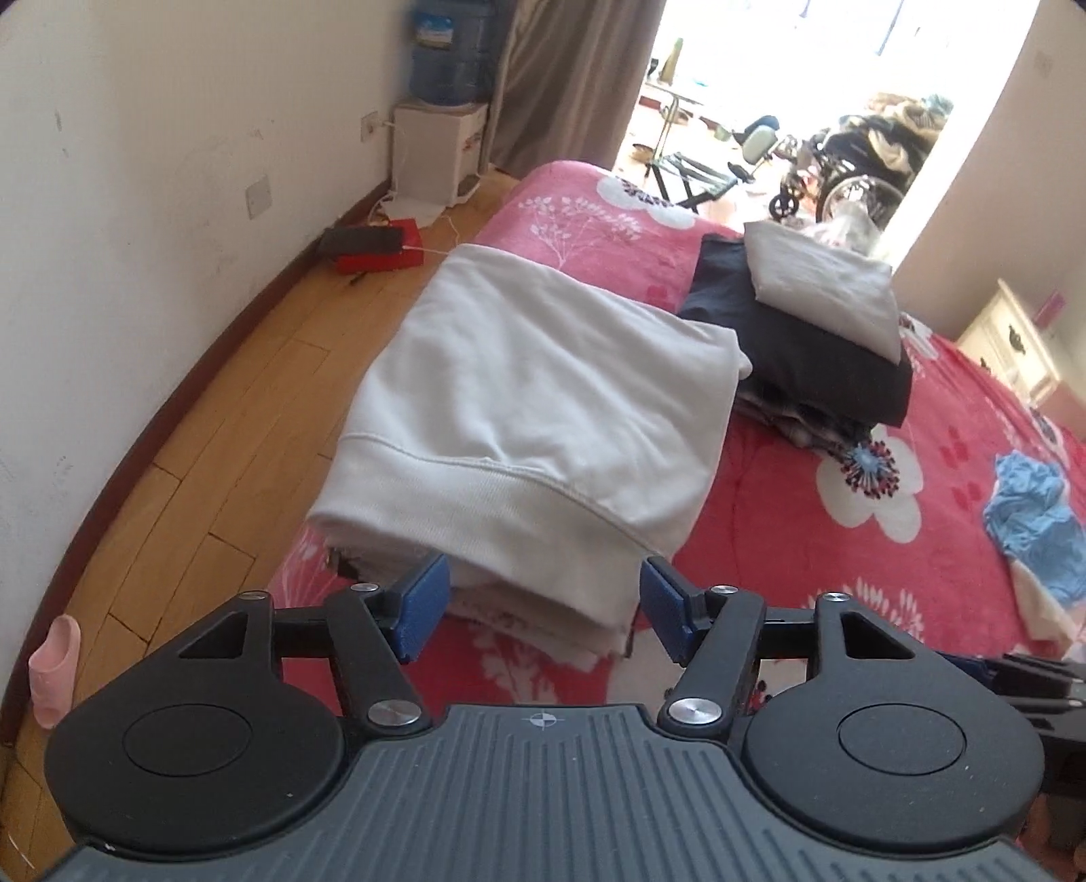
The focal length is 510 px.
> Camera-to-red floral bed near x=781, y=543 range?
That's 0.493 meters.
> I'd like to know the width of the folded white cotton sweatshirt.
It's about 0.248 meters across.
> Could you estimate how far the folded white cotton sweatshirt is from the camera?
That's 0.361 meters.
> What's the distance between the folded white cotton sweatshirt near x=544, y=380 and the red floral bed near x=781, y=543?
0.319 meters
